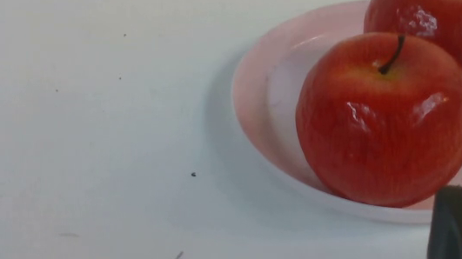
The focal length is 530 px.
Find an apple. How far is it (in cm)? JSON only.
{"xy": [387, 106], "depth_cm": 21.3}
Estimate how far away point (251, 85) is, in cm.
32.6
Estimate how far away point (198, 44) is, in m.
0.38
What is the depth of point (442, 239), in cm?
10.7
